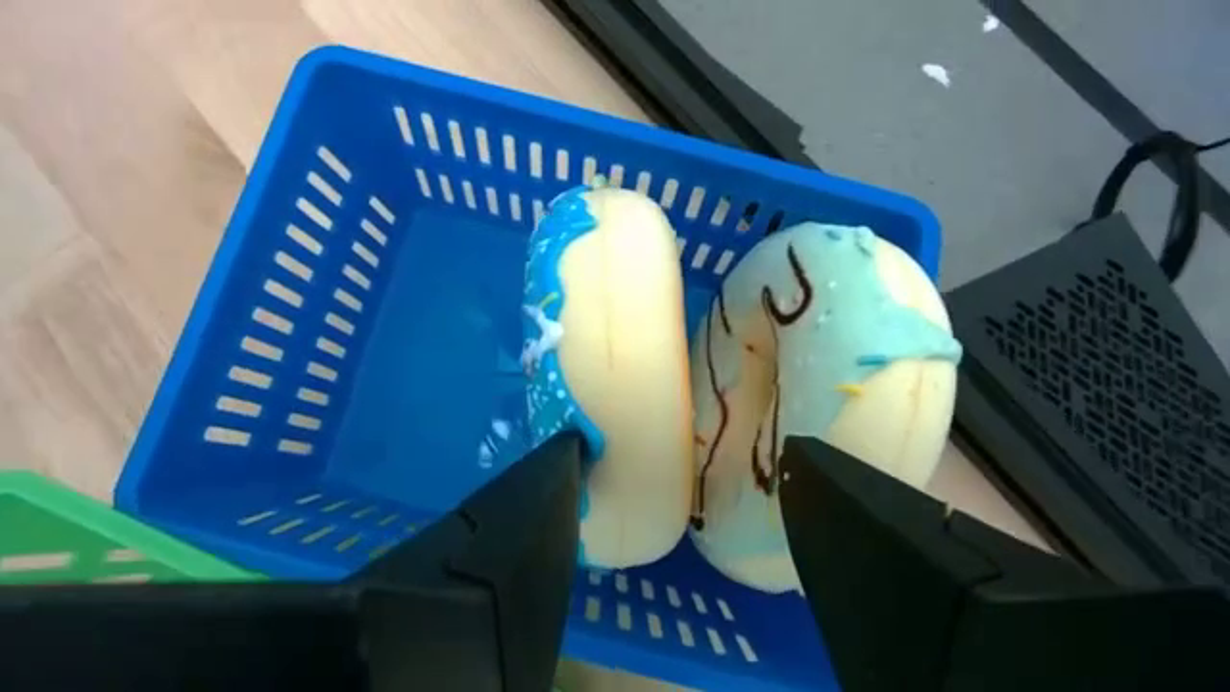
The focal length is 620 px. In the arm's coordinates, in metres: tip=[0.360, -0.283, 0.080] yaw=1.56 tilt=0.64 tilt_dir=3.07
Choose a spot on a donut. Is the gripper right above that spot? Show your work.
Donut: at (604, 354)
Where the gripper would land: (677, 455)
Error right in the picture ≈ -0.013 m
Error up in the picture ≈ 0.016 m
Picture right, in the arm's axes = (cos(yaw), sin(yaw)) = (cos(1.56), sin(1.56)) = (0.011, 1.000)
Picture up, in the arm's axes = (-sin(yaw), cos(yaw)) = (-1.000, 0.011)
Move = error right × picture right + error up × picture up = -0.013 × (0.011, 1.000) + 0.016 × (-1.000, 0.011) = (-0.016, -0.013) m
New position = tip + move = (0.360, -0.283) + (-0.016, -0.013) = (0.344, -0.296) m
Distance to move = √((-0.016)² + (-0.013)²) = 0.021 m
Lined up (within 0.02 m)? 0.021 ≥ 0.02, so no
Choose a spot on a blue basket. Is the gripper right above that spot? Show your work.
Blue basket: at (339, 387)
Where the gripper would land: (677, 455)
Error right in the picture ≈ -0.086 m
Error up in the picture ≈ 0.026 m
Picture right, in the arm's axes = (cos(yaw), sin(yaw)) = (cos(1.56), sin(1.56)) = (0.011, 1.000)
Picture up, in the arm's axes = (-sin(yaw), cos(yaw)) = (-1.000, 0.011)
Move = error right × picture right + error up × picture up = -0.086 × (0.011, 1.000) + 0.026 × (-1.000, 0.011) = (-0.027, -0.086) m
New position = tip + move = (0.360, -0.283) + (-0.027, -0.086) = (0.333, -0.369) m
Distance to move = √((-0.027)² + (-0.086)²) = 0.090 m
Lined up (within 0.02 m)? 0.090 ≥ 0.02, so no
